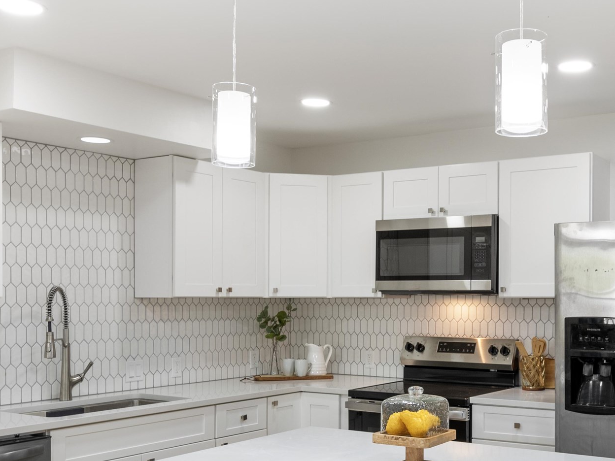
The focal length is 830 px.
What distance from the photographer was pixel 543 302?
4.70 m

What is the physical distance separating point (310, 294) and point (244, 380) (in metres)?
0.68

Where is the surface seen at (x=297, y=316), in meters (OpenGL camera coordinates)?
(-0.05, -0.61, -5.84)

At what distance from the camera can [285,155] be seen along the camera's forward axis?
19.6 feet

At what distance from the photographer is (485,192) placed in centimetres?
458

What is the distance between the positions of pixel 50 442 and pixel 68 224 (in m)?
1.32

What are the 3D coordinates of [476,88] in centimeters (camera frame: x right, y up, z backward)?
(85, 71, -413)

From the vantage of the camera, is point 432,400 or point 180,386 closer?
point 432,400

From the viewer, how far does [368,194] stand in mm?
5117

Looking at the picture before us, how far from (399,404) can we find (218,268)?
2557 millimetres

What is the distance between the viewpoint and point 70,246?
4562 millimetres

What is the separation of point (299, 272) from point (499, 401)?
1.68 metres

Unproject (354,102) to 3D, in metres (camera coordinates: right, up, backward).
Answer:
(0.27, 0.68, -4.55)

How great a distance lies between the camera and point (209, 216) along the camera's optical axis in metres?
4.88

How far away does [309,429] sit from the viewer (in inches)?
127

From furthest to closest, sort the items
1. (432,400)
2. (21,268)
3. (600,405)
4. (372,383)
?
1. (372,383)
2. (21,268)
3. (600,405)
4. (432,400)

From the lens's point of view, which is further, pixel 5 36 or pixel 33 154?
pixel 33 154

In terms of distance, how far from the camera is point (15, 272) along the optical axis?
14.1 feet

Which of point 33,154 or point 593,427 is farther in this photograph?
point 33,154

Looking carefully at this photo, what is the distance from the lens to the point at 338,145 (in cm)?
579

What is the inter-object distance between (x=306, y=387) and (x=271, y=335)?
2.25ft

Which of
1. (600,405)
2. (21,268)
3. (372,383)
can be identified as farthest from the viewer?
(372,383)

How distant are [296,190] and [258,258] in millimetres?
506
